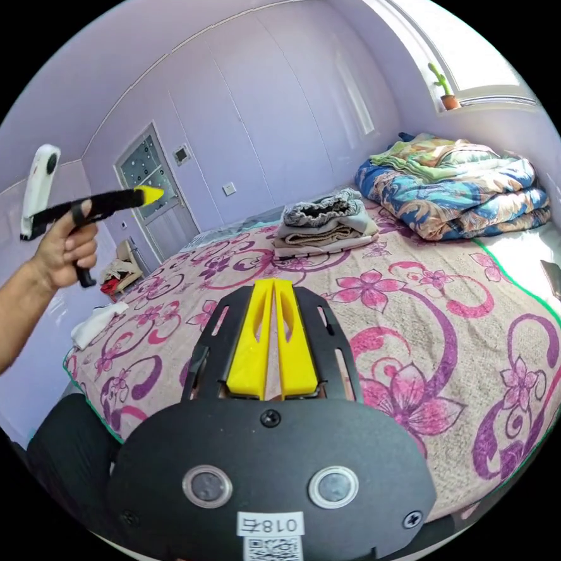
> I need to know which of pixel (x=248, y=376) and pixel (x=194, y=139) is farther from the camera.
pixel (x=194, y=139)
> Does pixel (x=215, y=178) or pixel (x=376, y=207) sit farther from the camera?
pixel (x=215, y=178)
> Does pixel (x=325, y=226) fall at a range of less than 7 in from the camera? (yes/no)
no
> In this picture, how far from the camera is pixel (x=114, y=254)?
72.1 in
> How far is pixel (x=114, y=254) located from pixel (x=295, y=132)?
105.6 in
> how far away is pixel (x=295, y=132) from the camera in this shot
42.2 in
